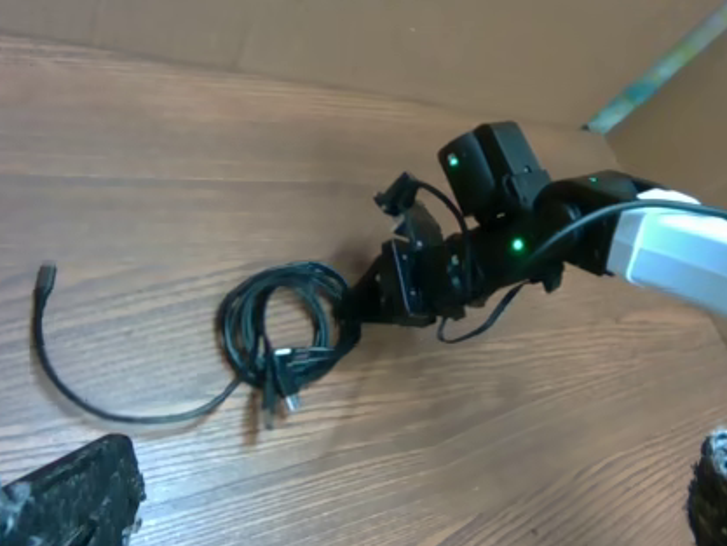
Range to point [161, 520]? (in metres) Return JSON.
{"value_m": 0.41}

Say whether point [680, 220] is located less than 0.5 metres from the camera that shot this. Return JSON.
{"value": true}

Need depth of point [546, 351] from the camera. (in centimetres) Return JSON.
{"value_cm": 68}

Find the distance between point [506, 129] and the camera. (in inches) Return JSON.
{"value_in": 17}

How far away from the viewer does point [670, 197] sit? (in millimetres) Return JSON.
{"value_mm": 363}

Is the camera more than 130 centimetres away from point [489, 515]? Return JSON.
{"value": false}

